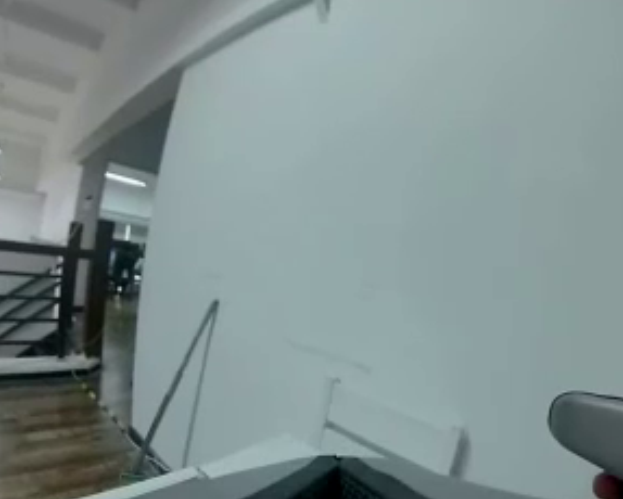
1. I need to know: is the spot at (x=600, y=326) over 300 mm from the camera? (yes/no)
yes
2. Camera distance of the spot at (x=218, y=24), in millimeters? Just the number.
1435
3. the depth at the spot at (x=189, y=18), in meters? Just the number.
1.727
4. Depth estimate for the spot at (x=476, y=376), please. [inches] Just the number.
22.5
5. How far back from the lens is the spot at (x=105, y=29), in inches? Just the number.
126.8
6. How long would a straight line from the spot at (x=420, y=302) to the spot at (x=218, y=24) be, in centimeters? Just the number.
156.8
